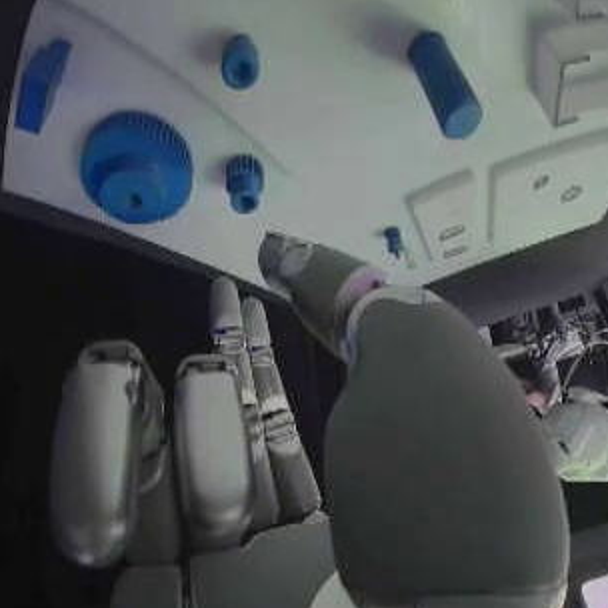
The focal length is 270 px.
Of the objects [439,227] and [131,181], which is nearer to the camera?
[131,181]

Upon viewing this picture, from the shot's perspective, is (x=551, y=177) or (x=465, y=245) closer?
(x=551, y=177)

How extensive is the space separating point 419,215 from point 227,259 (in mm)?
163

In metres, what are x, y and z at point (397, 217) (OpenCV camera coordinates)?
(0.074, -0.058, 0.210)

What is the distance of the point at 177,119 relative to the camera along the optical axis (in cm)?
11.8

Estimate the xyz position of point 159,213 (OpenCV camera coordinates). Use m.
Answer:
(-0.083, -0.044, 0.144)

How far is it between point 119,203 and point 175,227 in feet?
0.20

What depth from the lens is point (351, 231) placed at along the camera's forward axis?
22.3 centimetres

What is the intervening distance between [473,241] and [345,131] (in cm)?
17.8

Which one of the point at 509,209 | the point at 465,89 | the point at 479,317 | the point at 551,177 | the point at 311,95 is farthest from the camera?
the point at 479,317

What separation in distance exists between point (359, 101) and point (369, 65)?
0.70 inches

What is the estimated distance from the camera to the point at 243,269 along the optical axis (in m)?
0.25

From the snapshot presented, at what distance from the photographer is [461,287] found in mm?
352

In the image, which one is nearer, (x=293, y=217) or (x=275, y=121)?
(x=275, y=121)

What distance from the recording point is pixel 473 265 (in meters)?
0.29

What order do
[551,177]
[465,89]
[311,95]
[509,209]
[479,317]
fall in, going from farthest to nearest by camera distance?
1. [479,317]
2. [509,209]
3. [551,177]
4. [311,95]
5. [465,89]

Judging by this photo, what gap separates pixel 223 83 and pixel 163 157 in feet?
0.15

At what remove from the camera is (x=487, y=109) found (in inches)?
4.86

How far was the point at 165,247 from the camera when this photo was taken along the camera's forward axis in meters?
0.20

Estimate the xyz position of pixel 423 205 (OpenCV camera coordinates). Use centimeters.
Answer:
(8.7, -6.2, 18.8)

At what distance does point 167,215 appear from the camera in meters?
0.15

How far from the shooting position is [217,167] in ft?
0.49

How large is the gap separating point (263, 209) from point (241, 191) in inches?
1.77
